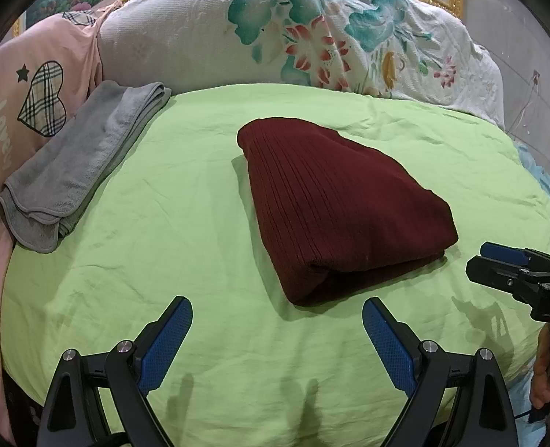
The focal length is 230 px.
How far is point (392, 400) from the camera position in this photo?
0.447 ft

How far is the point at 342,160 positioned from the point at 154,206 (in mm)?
257

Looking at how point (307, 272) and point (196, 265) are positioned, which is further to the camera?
point (196, 265)

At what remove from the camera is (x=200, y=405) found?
13.8cm

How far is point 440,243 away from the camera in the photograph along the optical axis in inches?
8.33

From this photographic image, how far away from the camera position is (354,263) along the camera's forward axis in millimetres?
180

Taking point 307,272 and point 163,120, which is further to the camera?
point 163,120

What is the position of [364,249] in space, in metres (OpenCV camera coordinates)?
(0.076, 0.022, 0.181)

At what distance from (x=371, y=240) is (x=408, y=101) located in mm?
615

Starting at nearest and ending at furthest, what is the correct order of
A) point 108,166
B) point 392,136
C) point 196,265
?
point 196,265, point 108,166, point 392,136

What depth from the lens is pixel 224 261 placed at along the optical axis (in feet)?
0.77

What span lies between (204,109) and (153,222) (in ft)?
1.07

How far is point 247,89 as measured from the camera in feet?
1.66

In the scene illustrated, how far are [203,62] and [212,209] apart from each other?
1.521 ft

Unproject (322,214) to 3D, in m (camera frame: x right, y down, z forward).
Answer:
(0.039, -0.008, 0.185)

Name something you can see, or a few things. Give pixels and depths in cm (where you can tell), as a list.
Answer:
- folded grey towel (76, 169)
- white floral pillow (318, 45): 44.7 cm
- dark red ribbed knit garment (340, 206): 18.8 cm
- green sheet (194, 217): 27.6 cm

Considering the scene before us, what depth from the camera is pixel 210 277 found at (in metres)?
0.22

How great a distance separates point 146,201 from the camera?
29.8 cm
